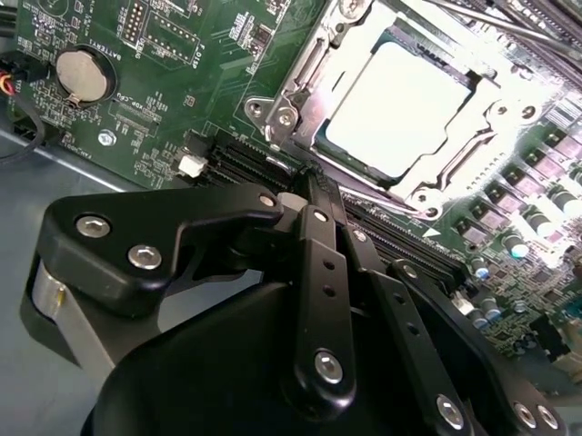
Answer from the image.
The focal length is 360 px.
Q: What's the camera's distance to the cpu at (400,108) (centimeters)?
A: 13.9cm.
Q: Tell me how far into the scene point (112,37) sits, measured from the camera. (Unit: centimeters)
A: Point (112,37) sits about 14.0cm away.
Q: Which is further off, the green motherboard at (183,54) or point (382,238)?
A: Probably point (382,238).
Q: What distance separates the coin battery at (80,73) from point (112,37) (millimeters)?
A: Roughly 19mm.
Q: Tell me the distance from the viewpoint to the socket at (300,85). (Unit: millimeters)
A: I'd estimate 139mm.
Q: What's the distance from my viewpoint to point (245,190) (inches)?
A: The depth is 4.5in.
